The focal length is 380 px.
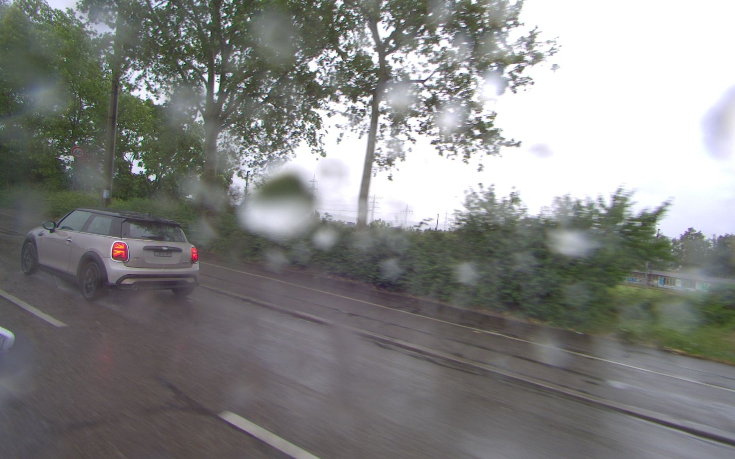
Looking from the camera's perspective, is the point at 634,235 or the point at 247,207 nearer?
the point at 634,235

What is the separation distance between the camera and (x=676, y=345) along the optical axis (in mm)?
7458

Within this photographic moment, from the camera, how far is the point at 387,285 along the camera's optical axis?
10531 mm

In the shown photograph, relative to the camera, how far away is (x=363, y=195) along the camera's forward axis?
493 inches

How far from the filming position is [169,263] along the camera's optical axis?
19.5ft

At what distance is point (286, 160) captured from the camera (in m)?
15.6

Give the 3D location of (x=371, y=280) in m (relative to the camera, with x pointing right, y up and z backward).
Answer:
(0.07, -1.11, -10.80)

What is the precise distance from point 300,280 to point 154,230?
207 inches

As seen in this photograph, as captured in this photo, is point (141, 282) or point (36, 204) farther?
point (36, 204)

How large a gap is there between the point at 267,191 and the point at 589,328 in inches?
618

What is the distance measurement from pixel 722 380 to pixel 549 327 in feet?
9.72

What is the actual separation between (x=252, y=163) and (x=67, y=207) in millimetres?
11005

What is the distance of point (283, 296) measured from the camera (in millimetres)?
8429

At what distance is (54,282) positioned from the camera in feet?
21.5

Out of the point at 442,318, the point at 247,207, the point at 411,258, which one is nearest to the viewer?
the point at 442,318

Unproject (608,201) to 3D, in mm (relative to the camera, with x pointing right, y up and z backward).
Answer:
(5564, 867, -8768)

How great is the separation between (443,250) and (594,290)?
12.0 feet

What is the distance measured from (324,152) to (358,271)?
14.2 metres

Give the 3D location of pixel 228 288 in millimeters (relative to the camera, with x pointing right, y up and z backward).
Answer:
(-3188, -1065, -8585)

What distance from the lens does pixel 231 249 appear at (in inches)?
553

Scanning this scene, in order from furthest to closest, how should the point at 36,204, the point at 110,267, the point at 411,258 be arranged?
the point at 36,204 > the point at 411,258 > the point at 110,267

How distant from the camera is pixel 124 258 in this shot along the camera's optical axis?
5557mm

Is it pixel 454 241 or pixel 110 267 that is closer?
pixel 110 267
